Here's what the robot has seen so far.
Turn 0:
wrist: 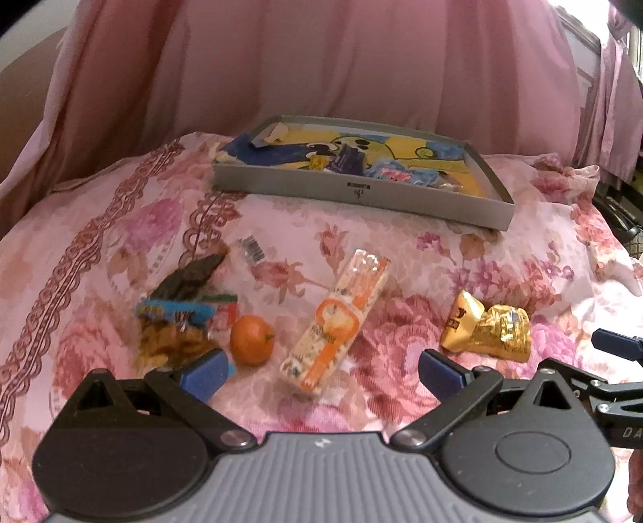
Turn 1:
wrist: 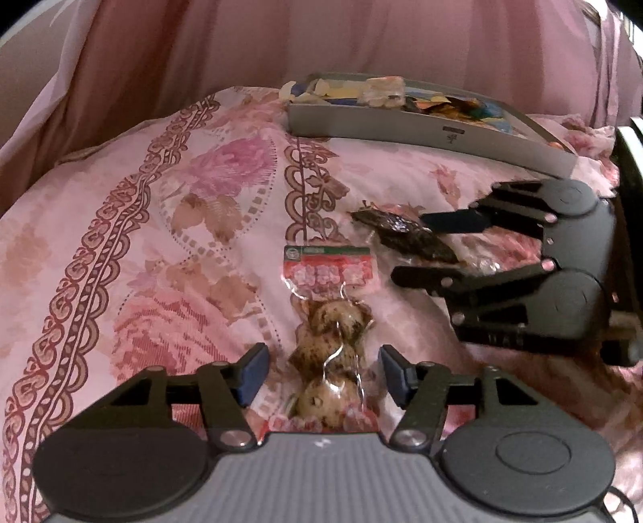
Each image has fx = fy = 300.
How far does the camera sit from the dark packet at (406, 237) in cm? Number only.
20.7
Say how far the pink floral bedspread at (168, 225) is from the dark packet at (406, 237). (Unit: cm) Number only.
17.7
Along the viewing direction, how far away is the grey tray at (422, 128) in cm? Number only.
25.6
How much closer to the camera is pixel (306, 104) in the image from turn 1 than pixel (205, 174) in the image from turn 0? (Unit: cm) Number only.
6.8
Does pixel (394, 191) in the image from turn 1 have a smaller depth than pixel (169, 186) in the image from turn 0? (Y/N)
Y.
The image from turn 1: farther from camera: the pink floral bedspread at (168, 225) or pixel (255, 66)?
pixel (255, 66)
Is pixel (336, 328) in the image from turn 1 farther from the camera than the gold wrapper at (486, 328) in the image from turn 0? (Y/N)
N.
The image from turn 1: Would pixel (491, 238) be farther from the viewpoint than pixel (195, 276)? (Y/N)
Y.
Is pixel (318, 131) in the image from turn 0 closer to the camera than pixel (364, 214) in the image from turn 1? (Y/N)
N.
